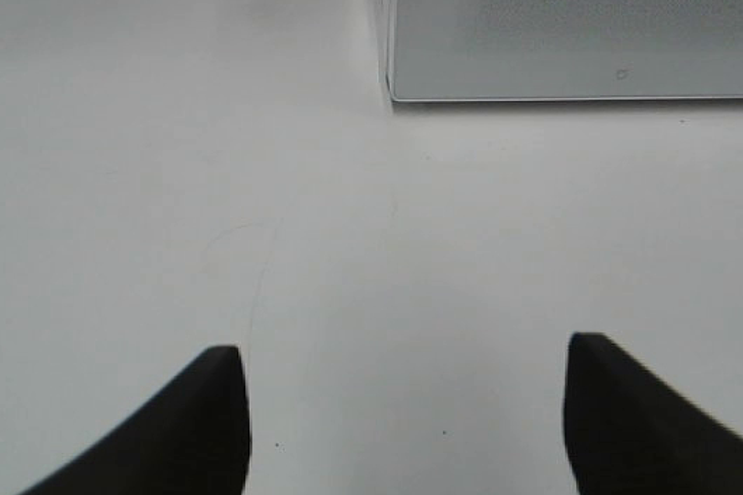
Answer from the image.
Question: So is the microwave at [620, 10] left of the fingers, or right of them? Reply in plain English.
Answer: From the hand's current position, the microwave at [620, 10] is to the right.

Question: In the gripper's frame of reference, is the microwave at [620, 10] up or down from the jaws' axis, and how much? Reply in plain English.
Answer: In the end effector frame, the vertical misalignment between the approach axis and the microwave at [620, 10] is 5 centimeters up.

